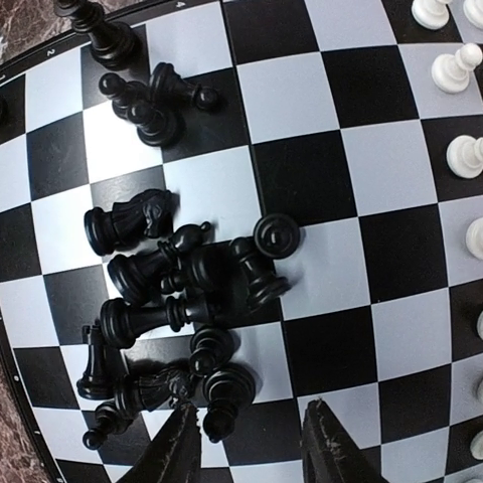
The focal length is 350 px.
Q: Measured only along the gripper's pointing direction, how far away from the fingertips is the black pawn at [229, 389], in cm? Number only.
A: 1.7
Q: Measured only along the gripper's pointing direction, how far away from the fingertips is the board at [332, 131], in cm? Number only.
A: 5.8
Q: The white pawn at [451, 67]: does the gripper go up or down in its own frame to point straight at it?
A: up
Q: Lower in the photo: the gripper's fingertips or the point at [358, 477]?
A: the point at [358, 477]
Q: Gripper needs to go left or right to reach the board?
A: right
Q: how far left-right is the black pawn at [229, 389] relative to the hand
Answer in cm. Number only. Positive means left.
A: 0.7
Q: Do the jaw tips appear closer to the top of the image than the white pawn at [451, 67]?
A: no
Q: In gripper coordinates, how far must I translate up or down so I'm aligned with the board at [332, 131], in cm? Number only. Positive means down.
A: -7.3
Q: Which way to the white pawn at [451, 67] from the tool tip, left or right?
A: right
